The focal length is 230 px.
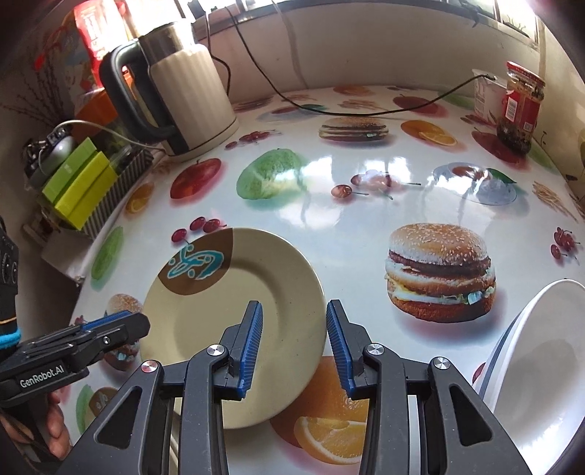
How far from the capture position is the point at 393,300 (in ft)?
0.447

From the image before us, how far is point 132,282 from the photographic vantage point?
0.675 ft

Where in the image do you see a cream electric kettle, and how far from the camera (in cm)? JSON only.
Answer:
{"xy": [183, 95], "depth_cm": 24.0}

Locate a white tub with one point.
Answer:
(486, 95)

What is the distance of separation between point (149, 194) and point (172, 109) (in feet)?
0.452

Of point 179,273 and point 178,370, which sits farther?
point 179,273

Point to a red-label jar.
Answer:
[519, 106]

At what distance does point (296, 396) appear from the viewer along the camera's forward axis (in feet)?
0.336

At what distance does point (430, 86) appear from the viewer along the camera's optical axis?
31.4 centimetres

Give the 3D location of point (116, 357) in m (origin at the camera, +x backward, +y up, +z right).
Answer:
(-0.158, -0.112, -0.180)

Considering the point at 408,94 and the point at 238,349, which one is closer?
the point at 238,349

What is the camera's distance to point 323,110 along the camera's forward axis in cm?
31.3

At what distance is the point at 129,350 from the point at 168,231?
14.1cm

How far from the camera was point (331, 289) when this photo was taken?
0.152m

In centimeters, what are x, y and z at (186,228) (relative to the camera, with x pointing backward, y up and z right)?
(-22.6, 2.2, -11.5)

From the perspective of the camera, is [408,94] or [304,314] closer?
[304,314]

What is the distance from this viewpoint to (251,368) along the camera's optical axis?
0.080m

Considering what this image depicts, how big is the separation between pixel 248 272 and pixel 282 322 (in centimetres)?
4.7

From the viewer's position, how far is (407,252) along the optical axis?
15.2 cm

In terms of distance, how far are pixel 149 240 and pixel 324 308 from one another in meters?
0.225
